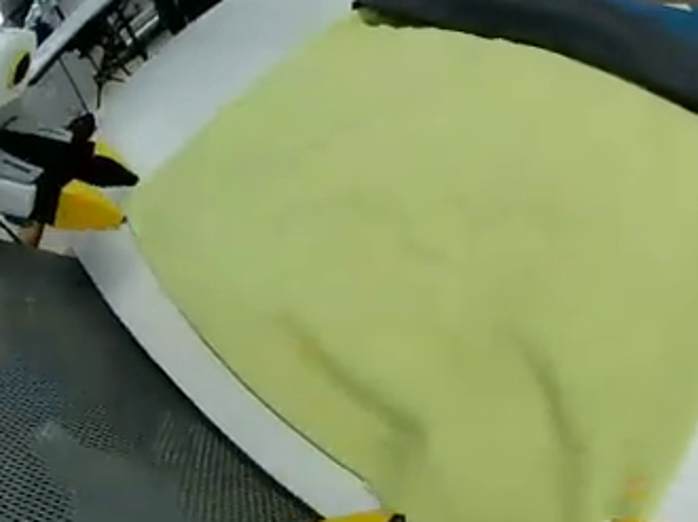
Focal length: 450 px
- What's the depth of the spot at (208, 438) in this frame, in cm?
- Approximately 19.0 centimeters.
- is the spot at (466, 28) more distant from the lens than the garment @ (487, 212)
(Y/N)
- Y.
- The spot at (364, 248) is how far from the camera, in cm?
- Approximately 20.2 centimeters.
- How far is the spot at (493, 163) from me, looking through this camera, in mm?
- Approximately 203 millimeters.
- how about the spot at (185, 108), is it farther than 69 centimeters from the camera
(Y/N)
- N.
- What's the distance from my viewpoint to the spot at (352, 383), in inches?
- Approximately 6.6 inches.
